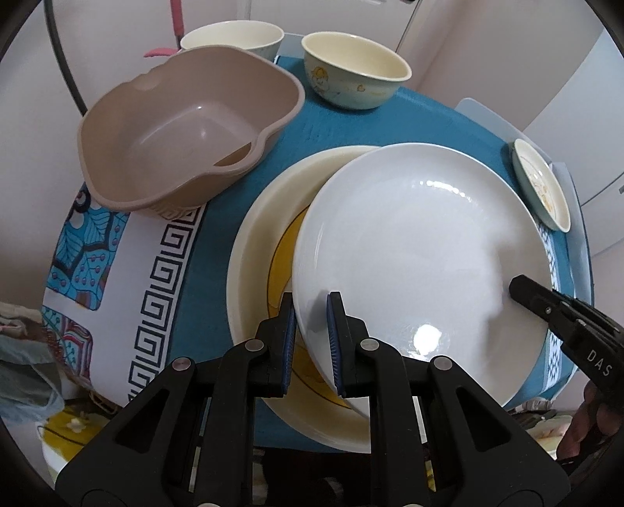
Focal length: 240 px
What is the distance between the camera and point (275,433)? Use inches. A rough figure will do. Write numbers in words.
five inches
What is the distance between the camera and point (255,219)? Use inches. A rough figure will do. Write numbers in words.
six inches
What is the distance between the camera and point (351,257)? Use inches. A rough figure will do. Write numbers in words.
six inches
What is the distance between the camera and point (450,84)? Use inches. A rough figure will do. Write numbers in words.
twenty-seven inches
What is the distance between the camera and point (292,307)? Use inches. A rough figure will do. Write numbers in words.
four inches
What is the distance between the camera and point (209,110)? Use inches. A rough figure will do. Write numbers in words.
eight inches
Estimate the distance that separates point (450,84) and point (347,240). Use inches. A rough figure will do. Write numbers in words.
thirty-nine inches
